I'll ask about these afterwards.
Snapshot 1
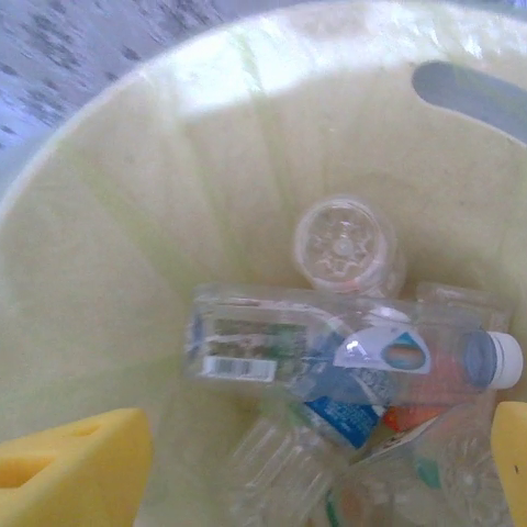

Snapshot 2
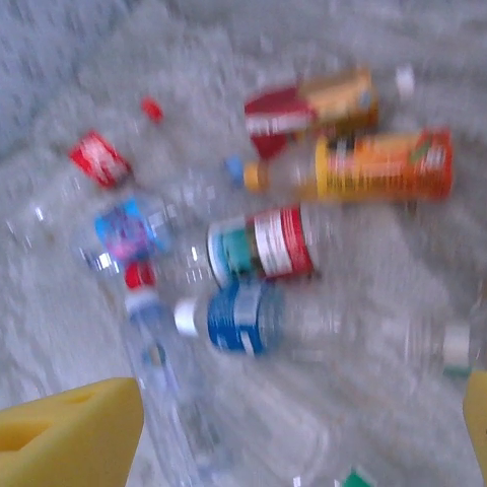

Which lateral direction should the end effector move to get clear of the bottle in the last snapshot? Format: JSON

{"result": "left"}

